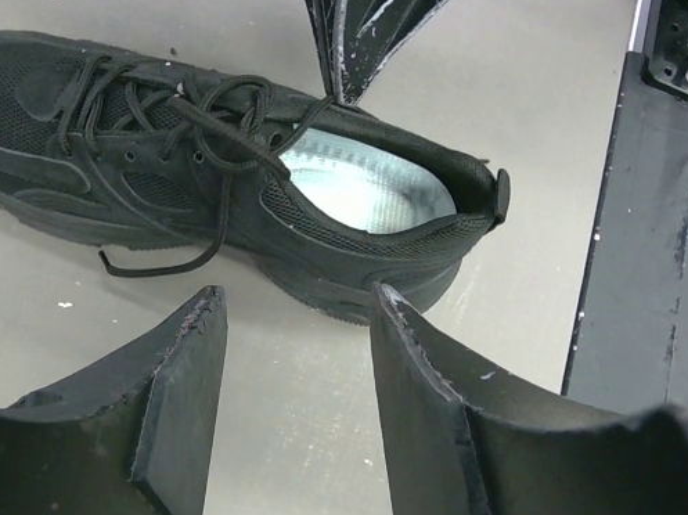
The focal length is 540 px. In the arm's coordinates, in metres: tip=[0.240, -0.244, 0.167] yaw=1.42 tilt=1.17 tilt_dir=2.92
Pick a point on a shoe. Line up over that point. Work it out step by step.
Shoe: at (101, 144)
Going straight down, the gripper lands at: (254, 345)
Offset right in the picture ≈ -0.070 m
Offset up in the picture ≈ 0.071 m
Picture right, in the arm's axes = (cos(yaw), sin(yaw)) = (cos(1.42), sin(1.42)) = (0.150, 0.989)
Picture up, in the arm's axes = (-sin(yaw), cos(yaw)) = (-0.989, 0.150)
Move = offset right · picture right + offset up · picture up = -0.070 · (0.150, 0.989) + 0.071 · (-0.989, 0.150) = (-0.081, -0.059) m
Target = tip + move = (0.240, -0.244) + (-0.081, -0.059) = (0.159, -0.303) m
Length of the move = √((-0.081)² + (-0.059)²) = 0.100 m
Already lined up (within 0.02 m)? 0.100 ≥ 0.02, so no
